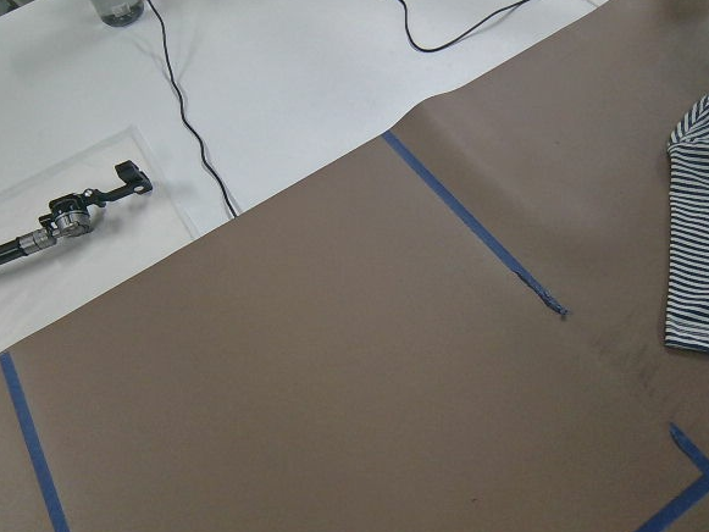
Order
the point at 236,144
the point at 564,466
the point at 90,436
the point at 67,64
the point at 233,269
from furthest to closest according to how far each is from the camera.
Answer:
the point at 67,64, the point at 236,144, the point at 233,269, the point at 90,436, the point at 564,466

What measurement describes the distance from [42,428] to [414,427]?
11.78 inches

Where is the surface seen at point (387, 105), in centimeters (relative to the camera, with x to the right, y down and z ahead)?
(4.3, -20.7, 73.6)

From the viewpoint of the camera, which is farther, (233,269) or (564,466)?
(233,269)

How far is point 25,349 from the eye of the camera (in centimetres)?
49.8

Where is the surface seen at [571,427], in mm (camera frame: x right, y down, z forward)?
(157, 117, 406)

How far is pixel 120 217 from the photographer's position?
2.272 ft

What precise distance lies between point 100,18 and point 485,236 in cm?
74.0

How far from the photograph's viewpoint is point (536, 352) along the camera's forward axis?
43.8cm

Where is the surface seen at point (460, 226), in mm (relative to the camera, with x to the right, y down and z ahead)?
(95, -35, 505)

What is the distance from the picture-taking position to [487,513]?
0.385 meters

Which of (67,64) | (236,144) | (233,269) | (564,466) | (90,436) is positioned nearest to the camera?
(564,466)

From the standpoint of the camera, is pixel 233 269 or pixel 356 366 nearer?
pixel 356 366

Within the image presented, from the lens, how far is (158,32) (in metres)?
0.865

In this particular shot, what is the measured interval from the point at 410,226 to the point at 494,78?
7.90 inches

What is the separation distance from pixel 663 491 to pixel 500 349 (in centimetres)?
14.5

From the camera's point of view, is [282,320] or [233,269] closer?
[282,320]

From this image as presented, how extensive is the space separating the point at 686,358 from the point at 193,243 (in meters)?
0.425

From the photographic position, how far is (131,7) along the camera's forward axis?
867 millimetres

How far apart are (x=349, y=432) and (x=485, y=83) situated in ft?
1.245

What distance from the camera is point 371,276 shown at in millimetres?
491

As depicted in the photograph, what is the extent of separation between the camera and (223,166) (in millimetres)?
716

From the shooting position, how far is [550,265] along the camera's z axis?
18.65 inches
